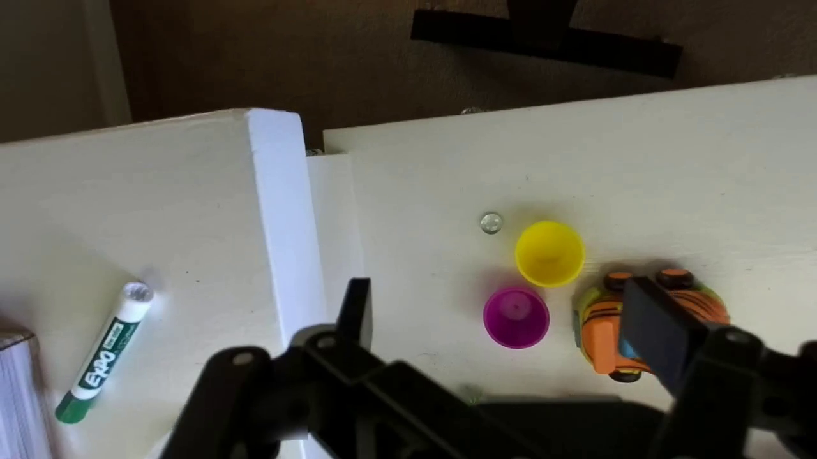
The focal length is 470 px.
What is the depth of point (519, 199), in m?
0.44
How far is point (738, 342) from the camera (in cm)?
11.3
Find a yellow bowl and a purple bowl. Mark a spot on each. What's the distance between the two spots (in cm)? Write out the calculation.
Yellow bowl: at (549, 252), depth ≈ 44.2 cm
Purple bowl: at (514, 313), depth ≈ 46.5 cm
Gap in the image plane ≈ 6.7 cm
Depth gap = 46.5 − 44.2 = 2.3 cm
Distance = √(gap in the image plane² + depth gap²) = √(6.7² + 2.3²) = 7.1 cm
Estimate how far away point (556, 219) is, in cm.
43.8
